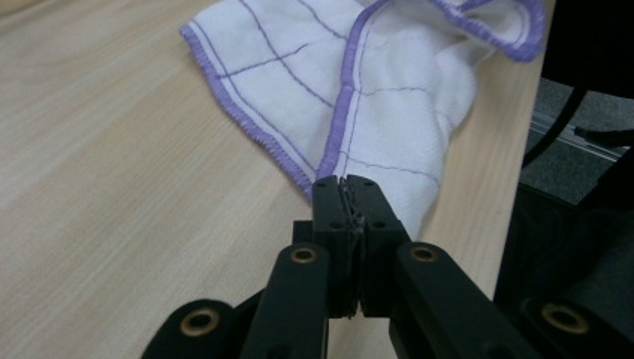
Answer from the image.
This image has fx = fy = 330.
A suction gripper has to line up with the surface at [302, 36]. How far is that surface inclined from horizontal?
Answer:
4°
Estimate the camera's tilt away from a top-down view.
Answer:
34°
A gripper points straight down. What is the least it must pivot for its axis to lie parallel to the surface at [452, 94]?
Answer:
64°
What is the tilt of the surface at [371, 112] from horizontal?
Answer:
19°
